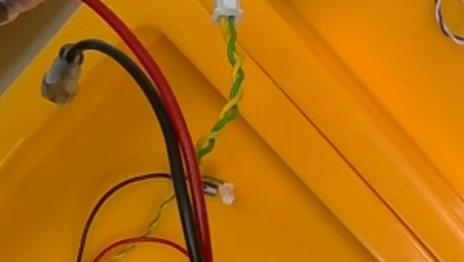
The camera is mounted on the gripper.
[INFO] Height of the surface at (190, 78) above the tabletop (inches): 0
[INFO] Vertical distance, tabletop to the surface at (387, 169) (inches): 3
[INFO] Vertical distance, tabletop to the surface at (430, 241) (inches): 3
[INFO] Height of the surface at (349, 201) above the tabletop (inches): 3
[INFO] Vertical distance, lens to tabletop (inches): 10
